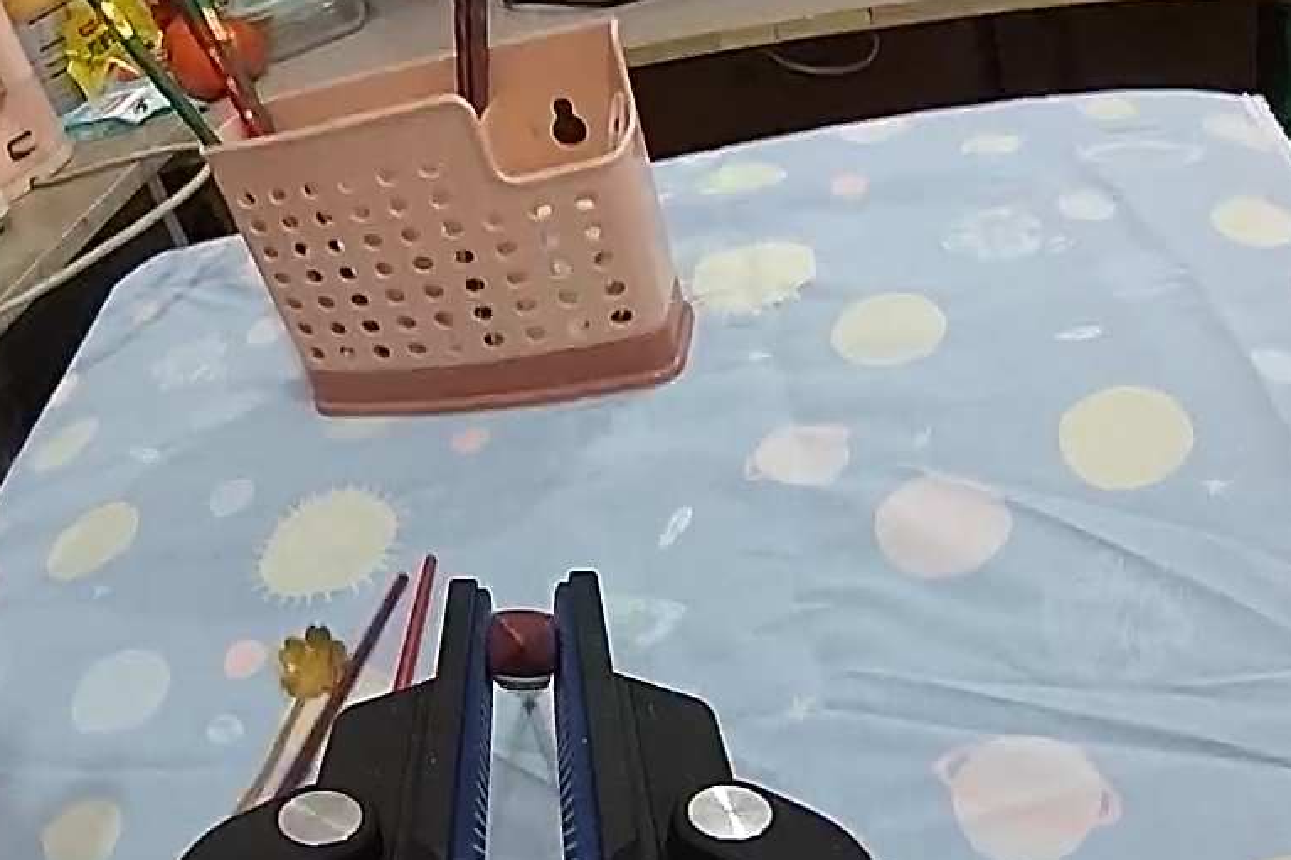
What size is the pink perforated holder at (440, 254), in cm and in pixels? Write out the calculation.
Real span ≈ 16.1 cm
Edge pixels: (410, 64), (490, 406)
Apparent span = √((490 − 410)² + (406 − 64)²) = 351 px
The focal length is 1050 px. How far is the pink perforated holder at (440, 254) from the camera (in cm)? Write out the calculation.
Depth = focal length × real span / apparent span = 1050 × 16.1 / 351 = 48.2 cm
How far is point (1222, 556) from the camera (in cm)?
28.1
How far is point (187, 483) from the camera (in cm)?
49.8
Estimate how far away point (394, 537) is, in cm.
42.2
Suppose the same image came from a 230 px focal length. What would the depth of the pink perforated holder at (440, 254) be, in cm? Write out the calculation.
Depth = focal length × real span / apparent span = 230 × 16.1 / 351 = 10.5 cm
